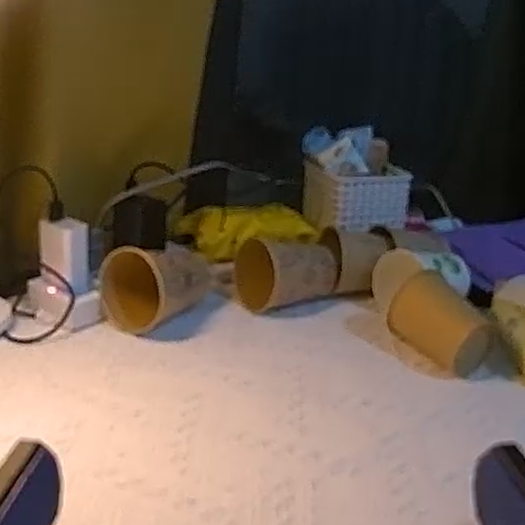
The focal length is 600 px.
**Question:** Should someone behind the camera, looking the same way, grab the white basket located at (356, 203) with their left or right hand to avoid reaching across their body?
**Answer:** Right.

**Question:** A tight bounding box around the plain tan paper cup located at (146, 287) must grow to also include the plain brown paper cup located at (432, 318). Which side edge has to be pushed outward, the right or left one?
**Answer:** Right.

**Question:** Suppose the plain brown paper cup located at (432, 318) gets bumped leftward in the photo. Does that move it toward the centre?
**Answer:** Yes.

